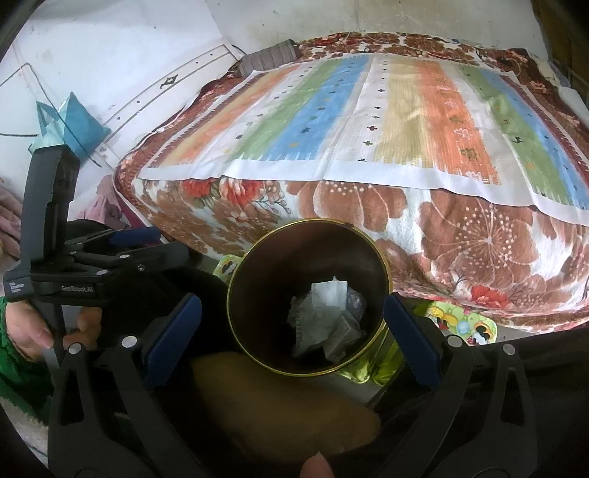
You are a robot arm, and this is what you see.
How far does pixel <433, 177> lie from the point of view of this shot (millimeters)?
Somewhere near 271 mm.
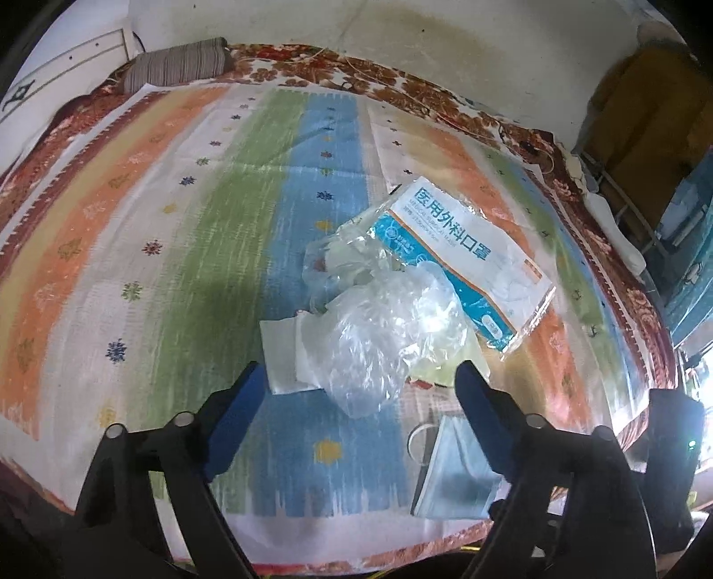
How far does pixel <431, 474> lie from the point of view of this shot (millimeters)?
Somewhere near 176 mm.
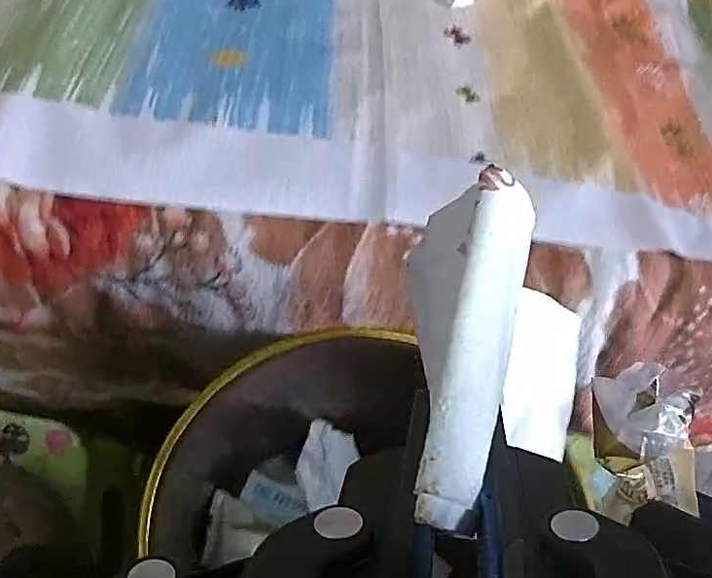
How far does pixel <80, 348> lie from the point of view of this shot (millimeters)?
Somewhere near 334 mm.
